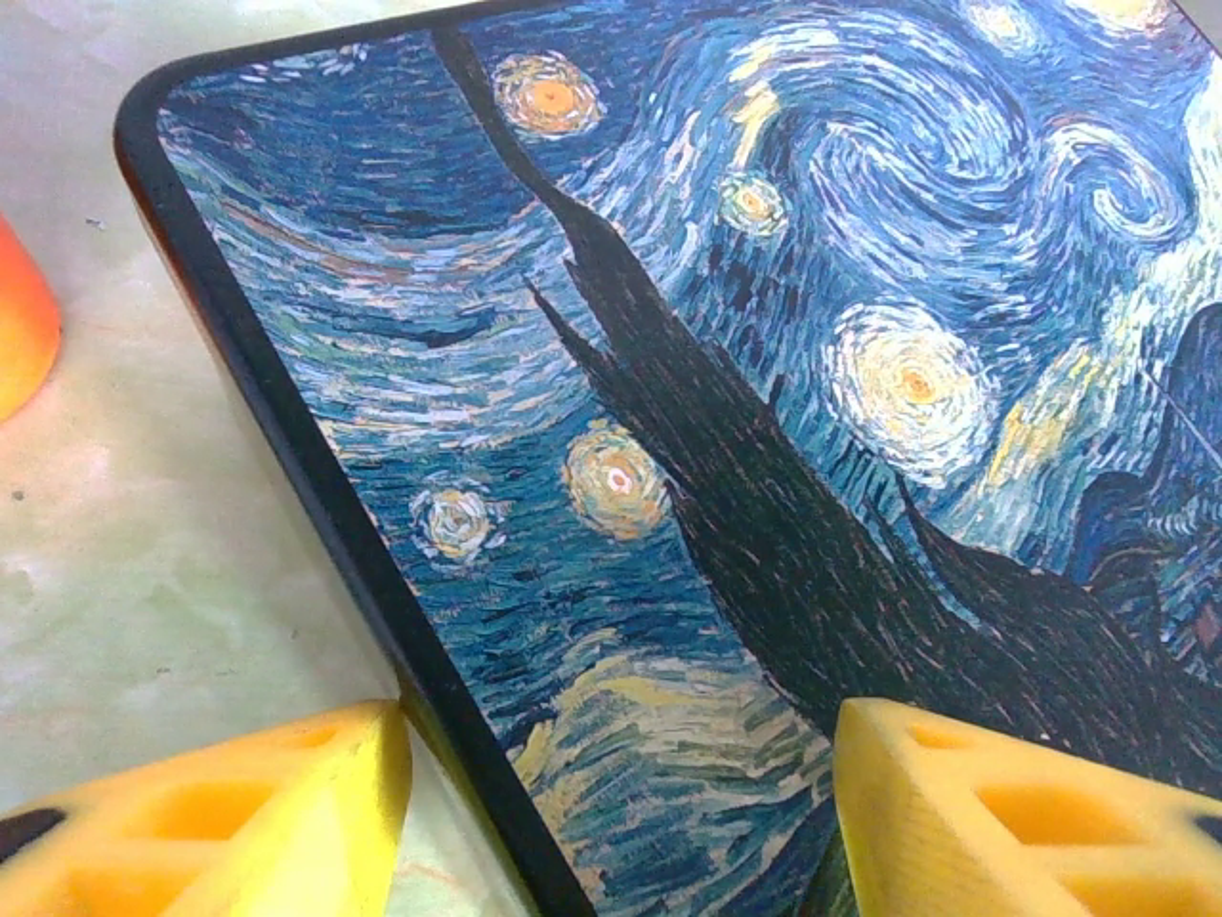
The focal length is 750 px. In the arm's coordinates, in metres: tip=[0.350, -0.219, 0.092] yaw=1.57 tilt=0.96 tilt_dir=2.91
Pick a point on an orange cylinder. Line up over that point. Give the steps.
Orange cylinder: at (27, 304)
Going straight down, the gripper lands at: (619, 692)
Offset right in the picture ≈ -0.105 m
Offset up in the picture ≈ 0.074 m
Picture right, in the arm's axes = (cos(yaw), sin(yaw)) = (cos(1.57), sin(1.57)) = (0.001, 1.000)
Picture up, in the arm's axes = (-sin(yaw), cos(yaw)) = (-1.000, 0.001)
Move = offset right × picture right + offset up × picture up = -0.105 × (0.001, 1.000) + 0.074 × (-1.000, 0.001) = (-0.074, -0.105) m
Goal = tip + move = (0.350, -0.219) + (-0.074, -0.105) = (0.276, -0.324) m
Length of the move = √((-0.074)² + (-0.105)²) = 0.128 m
Already lined up (within 0.02 m)? 0.128 ≥ 0.02, so no
